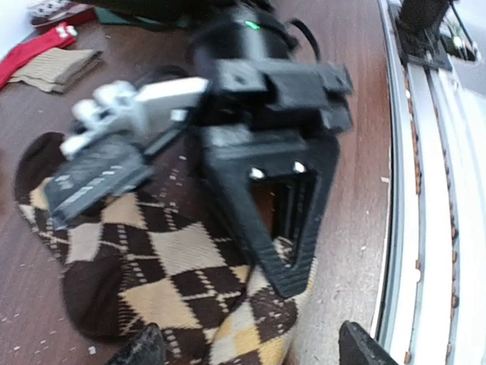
1. For the argyle cloth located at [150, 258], what's the left/right correction for the gripper?
(A) 2.4 inches to the left
(B) 2.4 inches to the right
A
2. Along the approach direction, how far is the argyle cloth past the fingertips?
(A) 2.5 inches
(B) 0.7 inches
(C) 4.7 inches
(D) 1.3 inches
A
